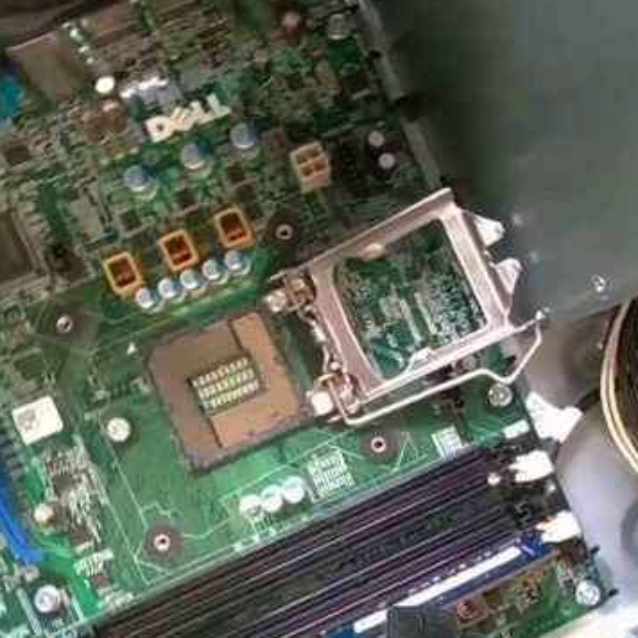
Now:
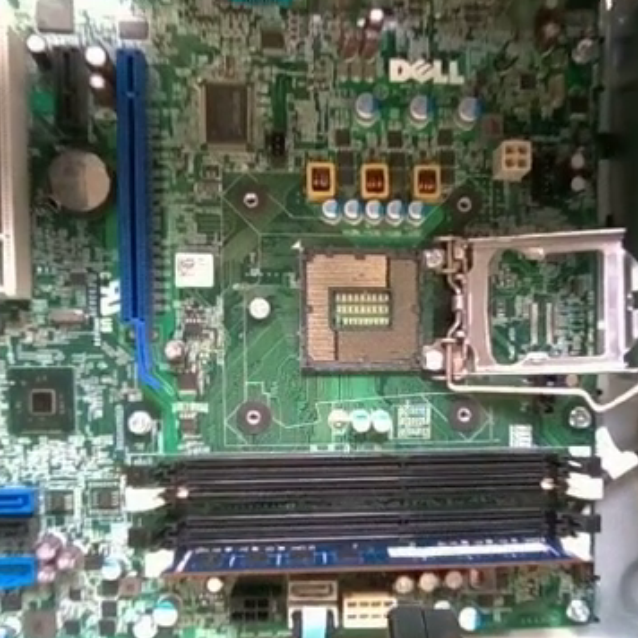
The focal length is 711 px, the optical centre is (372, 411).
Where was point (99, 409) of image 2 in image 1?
[0, 603]
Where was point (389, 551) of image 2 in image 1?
[357, 626]
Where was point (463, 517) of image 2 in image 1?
[423, 550]
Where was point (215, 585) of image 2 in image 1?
out of view
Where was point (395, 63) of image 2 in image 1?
[152, 123]
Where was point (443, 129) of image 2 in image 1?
[230, 167]
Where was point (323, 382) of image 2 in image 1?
[219, 475]
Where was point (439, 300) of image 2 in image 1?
[301, 339]
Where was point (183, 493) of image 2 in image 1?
out of view
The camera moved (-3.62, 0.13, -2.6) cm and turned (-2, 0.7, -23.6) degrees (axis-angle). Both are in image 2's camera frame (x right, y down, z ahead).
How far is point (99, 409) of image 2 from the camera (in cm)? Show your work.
Match in image 1: (0, 603)
Lens distortion: small
Without the rotation = (0, 603) rotated by (2, -0.7, 23.6) degrees = (-50, 412)
Shift in x = -50 - 99 = -149 px
Pixels from centre = -50 - 372 = -422 px
Depth = (focal length * move right - pixels from centre * move ahead) / shift = (711 * (-3.62) - (-422) * (-2.6)) / (-149) = (-2573.82 - 1097.2) / (-149) = -3671.02 / (-149) = 24.6 cm
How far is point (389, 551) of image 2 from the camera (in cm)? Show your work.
Match in image 1: (357, 626)
Lens distortion: small
Without the rotation = (357, 626) rotated by (2, -0.7, 23.6) degrees = (270, 575)
Shift in x = 270 - 389 = -119 px
Pixels from centre = 270 - 372 = -102 px
Depth = (focal length * move right - pixels from centre * move ahead) / shift = (711 * (-3.62) - (-102) * (-2.6)) / (-119) = (-2573.82 - 265.2) / (-119) = -2839.02 / (-119) = 23.9 cm
